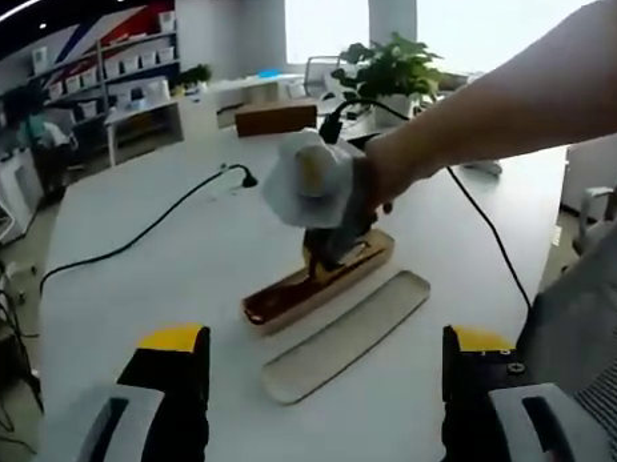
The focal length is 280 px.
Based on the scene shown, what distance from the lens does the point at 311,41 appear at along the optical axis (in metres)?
3.46

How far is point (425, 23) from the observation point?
6.471ft

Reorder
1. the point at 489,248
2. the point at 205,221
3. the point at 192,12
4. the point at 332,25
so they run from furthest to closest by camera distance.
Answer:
1. the point at 192,12
2. the point at 332,25
3. the point at 205,221
4. the point at 489,248

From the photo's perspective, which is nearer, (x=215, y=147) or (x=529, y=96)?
(x=529, y=96)

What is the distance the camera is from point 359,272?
1.247 feet

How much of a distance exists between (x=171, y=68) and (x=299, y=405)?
5997 millimetres

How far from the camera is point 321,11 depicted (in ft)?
9.88

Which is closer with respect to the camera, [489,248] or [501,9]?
[489,248]

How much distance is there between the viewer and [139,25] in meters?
3.69

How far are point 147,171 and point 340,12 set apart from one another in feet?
11.10

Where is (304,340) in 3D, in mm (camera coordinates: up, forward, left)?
(-127, 310, 7)

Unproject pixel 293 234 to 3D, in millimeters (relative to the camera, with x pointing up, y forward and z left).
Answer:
(-7, 478, 25)

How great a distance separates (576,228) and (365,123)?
76.30 inches

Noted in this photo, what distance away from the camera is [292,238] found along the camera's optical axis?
47.0 cm

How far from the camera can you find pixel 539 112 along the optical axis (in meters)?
0.13

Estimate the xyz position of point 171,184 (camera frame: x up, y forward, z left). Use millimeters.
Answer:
(116, 696, 375)

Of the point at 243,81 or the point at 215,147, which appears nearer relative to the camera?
the point at 215,147

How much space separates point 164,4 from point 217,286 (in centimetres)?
632.5

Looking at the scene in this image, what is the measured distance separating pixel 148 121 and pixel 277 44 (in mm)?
2643

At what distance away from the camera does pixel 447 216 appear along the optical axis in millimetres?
482

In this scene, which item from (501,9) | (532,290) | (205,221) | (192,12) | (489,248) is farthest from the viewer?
(192,12)

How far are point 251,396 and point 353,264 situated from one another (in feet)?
0.72

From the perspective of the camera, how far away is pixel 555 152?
2.399 ft
